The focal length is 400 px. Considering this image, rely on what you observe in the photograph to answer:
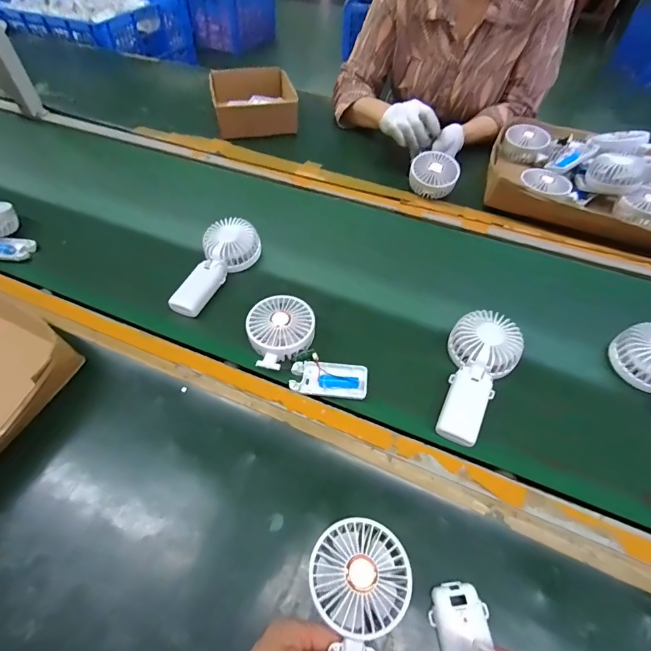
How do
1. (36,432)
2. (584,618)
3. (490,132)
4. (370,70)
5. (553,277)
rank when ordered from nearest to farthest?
1. (584,618)
2. (36,432)
3. (553,277)
4. (490,132)
5. (370,70)

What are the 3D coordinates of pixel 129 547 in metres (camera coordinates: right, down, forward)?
(-0.192, 0.217, 0.389)

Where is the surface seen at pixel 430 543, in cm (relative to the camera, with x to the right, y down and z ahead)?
(10.3, 21.3, 38.8)

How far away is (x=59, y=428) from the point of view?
1.555 ft

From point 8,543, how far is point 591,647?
21.82 inches

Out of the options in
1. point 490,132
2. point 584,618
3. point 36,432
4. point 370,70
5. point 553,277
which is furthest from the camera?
point 370,70

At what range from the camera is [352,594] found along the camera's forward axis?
1.075 feet

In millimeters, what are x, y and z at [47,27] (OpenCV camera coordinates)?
(-953, -1020, 1360)

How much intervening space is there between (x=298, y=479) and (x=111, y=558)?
0.192m

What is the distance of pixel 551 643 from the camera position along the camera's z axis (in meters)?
0.347

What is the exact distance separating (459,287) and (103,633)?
0.603 meters

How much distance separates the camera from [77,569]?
378mm

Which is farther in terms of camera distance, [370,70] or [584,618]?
[370,70]

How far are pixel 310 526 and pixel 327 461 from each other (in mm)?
66

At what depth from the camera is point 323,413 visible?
46.8cm

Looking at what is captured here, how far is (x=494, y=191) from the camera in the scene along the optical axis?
72.3cm

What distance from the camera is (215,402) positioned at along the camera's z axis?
480 mm

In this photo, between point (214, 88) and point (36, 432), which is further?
point (214, 88)

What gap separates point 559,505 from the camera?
40.9cm

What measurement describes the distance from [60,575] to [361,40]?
109.5 centimetres

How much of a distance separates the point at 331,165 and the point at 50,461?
799 millimetres

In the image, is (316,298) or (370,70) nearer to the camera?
(316,298)

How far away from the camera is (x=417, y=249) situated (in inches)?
25.88
